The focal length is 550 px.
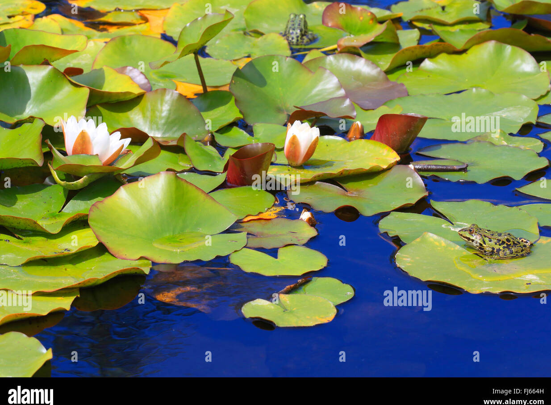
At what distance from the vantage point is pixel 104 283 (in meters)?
2.49

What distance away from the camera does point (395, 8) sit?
591cm

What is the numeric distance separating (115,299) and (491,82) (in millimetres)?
3394

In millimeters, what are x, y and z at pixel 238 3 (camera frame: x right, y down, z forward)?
(-401, -2140, 5869)

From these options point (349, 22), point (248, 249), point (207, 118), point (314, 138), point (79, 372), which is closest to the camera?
point (79, 372)

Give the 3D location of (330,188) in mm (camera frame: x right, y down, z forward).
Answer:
(316, -84, 3148)

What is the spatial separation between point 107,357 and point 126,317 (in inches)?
9.1

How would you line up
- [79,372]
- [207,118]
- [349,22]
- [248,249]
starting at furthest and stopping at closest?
1. [349,22]
2. [207,118]
3. [248,249]
4. [79,372]

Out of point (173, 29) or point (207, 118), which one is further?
point (173, 29)

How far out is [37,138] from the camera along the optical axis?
293 centimetres

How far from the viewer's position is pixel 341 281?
2495mm

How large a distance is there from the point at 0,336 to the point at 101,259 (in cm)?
58

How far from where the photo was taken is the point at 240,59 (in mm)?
4871

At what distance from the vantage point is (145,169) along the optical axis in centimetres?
327

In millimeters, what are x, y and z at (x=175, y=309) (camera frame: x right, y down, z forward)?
(-433, 464, 2366)

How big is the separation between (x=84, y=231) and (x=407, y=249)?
61.8 inches

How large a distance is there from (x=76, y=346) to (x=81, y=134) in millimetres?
1091

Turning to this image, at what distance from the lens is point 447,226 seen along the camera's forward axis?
2823mm

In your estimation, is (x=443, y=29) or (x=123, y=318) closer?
(x=123, y=318)

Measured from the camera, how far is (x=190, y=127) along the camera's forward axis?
3.61 m

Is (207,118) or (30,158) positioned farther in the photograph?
(207,118)

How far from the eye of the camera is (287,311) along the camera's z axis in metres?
2.28

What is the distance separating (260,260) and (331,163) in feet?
3.29
